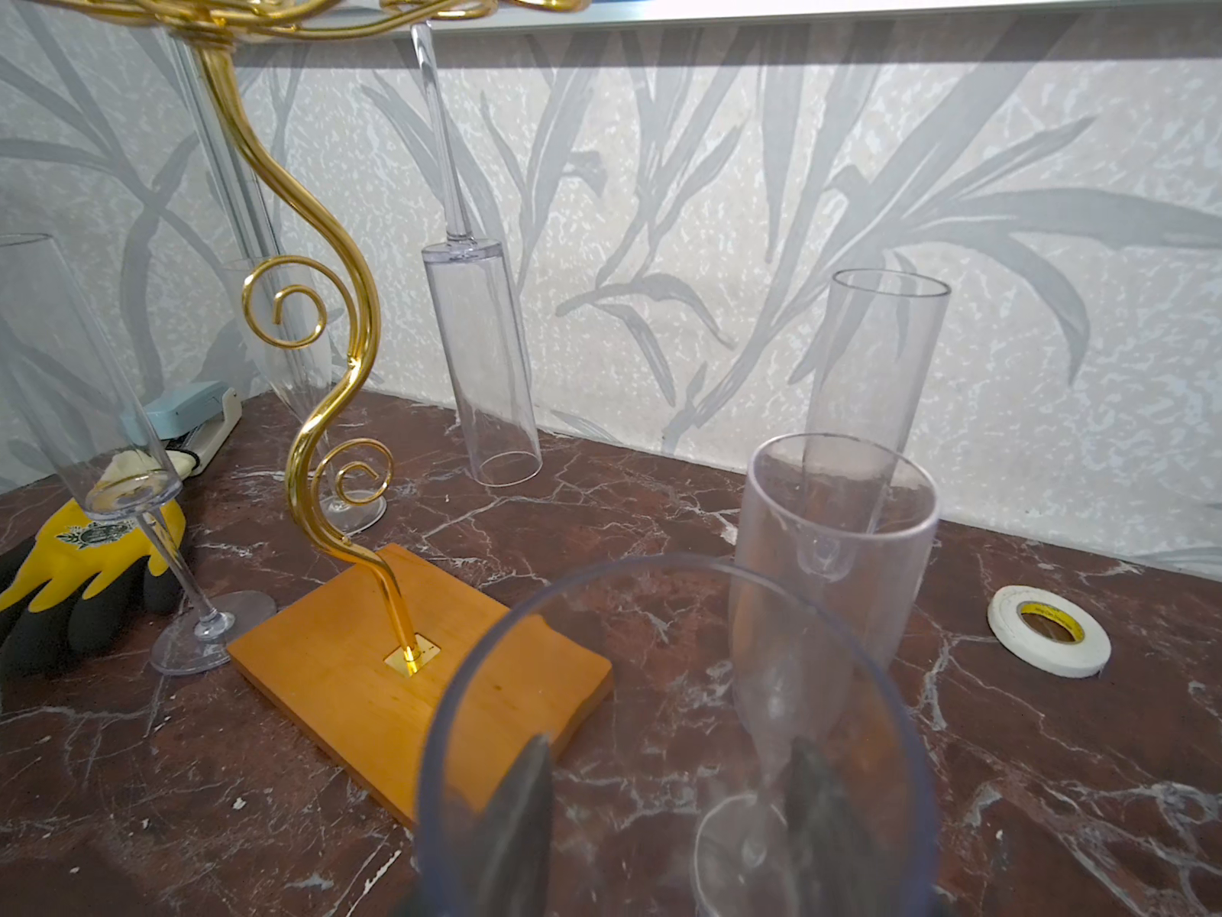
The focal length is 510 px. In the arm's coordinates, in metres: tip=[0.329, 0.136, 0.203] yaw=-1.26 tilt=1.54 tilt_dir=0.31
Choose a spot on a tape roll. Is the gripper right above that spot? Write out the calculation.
Tape roll: pixel (1074, 657)
Spot straight below the gripper: below the picture
Offset right in the picture ≈ 0.282 m
Offset up in the picture ≈ 0.193 m
Picture right, in the arm's axes = (cos(yaw), sin(yaw)) = (cos(-1.26), sin(-1.26)) = (0.306, -0.952)
Picture up, in the arm's axes = (-sin(yaw), cos(yaw)) = (0.952, 0.306)
Move = offset right × picture right + offset up × picture up = 0.282 × (0.306, -0.952) + 0.193 × (0.952, 0.306) = (0.270, -0.209) m
Target = tip + move = (0.329, 0.136) + (0.270, -0.209) = (0.599, -0.073) m
Distance to move = √(0.270² + (-0.209)²) = 0.341 m
Lined up (within 0.02 m)? 0.341 ≥ 0.02, so no
